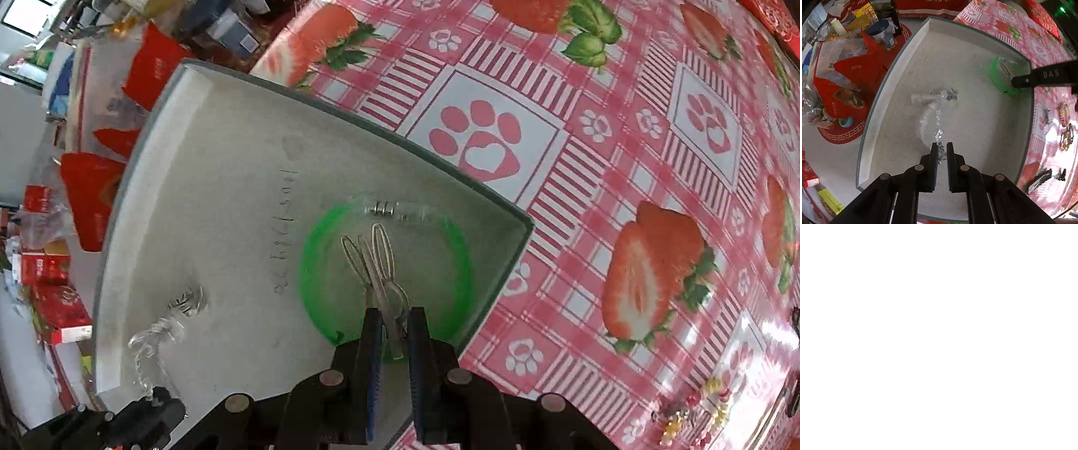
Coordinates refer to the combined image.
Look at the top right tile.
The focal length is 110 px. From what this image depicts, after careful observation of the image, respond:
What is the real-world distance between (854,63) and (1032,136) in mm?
436

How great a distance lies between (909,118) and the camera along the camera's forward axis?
0.478 feet

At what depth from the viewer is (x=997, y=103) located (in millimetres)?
158

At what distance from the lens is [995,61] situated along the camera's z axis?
0.166 m

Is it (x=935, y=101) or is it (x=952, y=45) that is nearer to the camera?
(x=935, y=101)

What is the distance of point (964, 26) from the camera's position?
153 millimetres

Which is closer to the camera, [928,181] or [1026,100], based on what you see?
[928,181]

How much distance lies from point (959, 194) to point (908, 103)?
14.9 cm

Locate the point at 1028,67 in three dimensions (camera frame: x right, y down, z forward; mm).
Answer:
(169, -88, 156)

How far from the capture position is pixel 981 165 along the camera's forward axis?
13.9 centimetres

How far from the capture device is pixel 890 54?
0.412m

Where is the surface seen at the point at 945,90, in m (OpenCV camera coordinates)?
(0.007, -0.029, 0.156)

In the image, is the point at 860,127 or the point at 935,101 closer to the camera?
the point at 935,101

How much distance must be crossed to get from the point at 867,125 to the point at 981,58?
199mm

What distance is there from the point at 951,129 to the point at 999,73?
12.9cm

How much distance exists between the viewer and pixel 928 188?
0.200 ft

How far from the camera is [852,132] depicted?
0.352 m

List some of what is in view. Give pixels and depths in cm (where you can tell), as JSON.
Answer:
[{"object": "clear crystal bead chain", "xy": [937, 118]}, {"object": "bangle", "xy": [993, 77]}, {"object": "white tray", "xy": [890, 94], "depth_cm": 14.5}]
